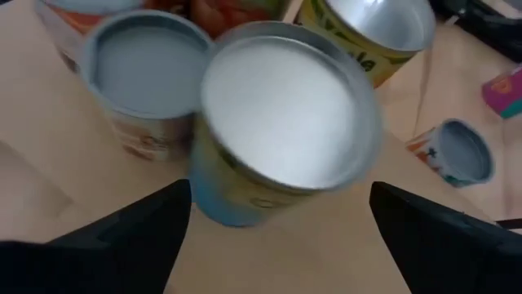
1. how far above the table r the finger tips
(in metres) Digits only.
0.064
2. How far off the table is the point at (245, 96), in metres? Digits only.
0.097
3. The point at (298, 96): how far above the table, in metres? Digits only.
0.097
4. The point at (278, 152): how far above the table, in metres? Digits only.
0.097
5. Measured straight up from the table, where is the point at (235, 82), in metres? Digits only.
0.097
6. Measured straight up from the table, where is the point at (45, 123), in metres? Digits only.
0.000
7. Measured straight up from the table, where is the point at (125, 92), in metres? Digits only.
0.053
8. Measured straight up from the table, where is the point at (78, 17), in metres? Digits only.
0.053
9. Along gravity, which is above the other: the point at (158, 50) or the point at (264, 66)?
point at (264, 66)
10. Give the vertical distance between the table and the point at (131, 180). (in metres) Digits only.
0.000
